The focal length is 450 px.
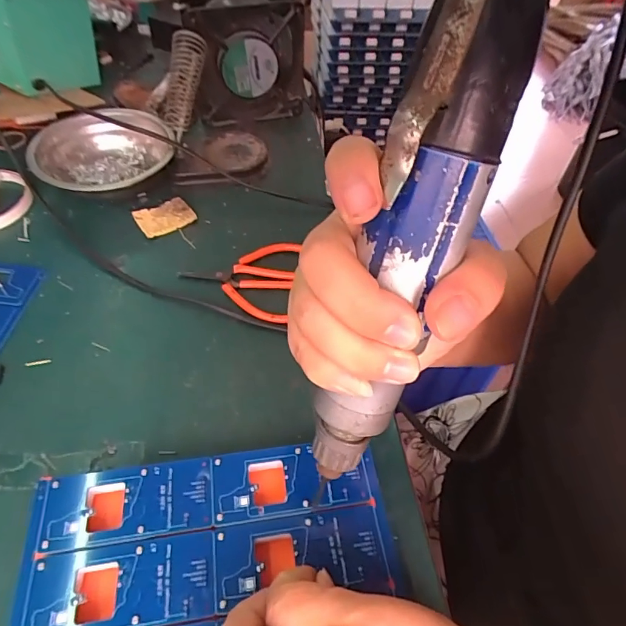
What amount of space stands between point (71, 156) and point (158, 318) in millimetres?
226

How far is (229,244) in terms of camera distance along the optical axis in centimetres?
40.5

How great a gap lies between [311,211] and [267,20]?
0.214 metres

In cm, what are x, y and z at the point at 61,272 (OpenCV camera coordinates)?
(-20.6, -3.3, 37.0)

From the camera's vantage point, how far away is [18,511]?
0.259 m

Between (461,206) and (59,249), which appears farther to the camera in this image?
(59,249)

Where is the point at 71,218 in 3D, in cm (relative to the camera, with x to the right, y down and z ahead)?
(-22.1, -8.7, 41.3)

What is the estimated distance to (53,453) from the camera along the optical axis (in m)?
0.280

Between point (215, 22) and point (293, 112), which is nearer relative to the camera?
point (215, 22)

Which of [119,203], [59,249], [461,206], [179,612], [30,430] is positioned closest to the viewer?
[461,206]

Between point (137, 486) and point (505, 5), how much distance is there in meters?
0.269

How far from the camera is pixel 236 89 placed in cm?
49.6

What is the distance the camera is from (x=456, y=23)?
0.126 metres

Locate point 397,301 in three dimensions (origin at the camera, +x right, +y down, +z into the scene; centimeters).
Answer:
(2.9, -0.4, 15.5)

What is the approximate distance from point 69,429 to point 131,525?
0.086 m

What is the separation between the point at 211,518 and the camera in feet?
0.801

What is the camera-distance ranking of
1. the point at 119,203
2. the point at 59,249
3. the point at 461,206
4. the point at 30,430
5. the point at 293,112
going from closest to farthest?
the point at 461,206, the point at 30,430, the point at 59,249, the point at 119,203, the point at 293,112

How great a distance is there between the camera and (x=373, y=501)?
10.04 inches

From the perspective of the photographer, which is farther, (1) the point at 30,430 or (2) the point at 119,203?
(2) the point at 119,203

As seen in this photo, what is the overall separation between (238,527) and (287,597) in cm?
6.3

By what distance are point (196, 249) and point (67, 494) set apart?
0.217m

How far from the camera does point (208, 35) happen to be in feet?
1.446

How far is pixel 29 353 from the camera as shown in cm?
32.2
